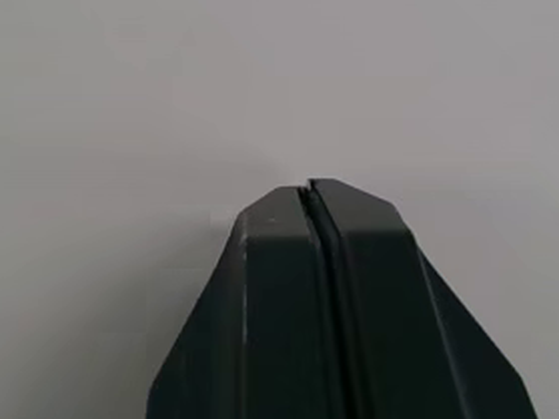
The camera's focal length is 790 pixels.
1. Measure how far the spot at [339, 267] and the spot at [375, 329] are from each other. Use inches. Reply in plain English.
It comes to 0.3 in.
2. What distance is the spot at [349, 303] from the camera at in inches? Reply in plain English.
Roughly 2.6 in.
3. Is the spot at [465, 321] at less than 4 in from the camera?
yes
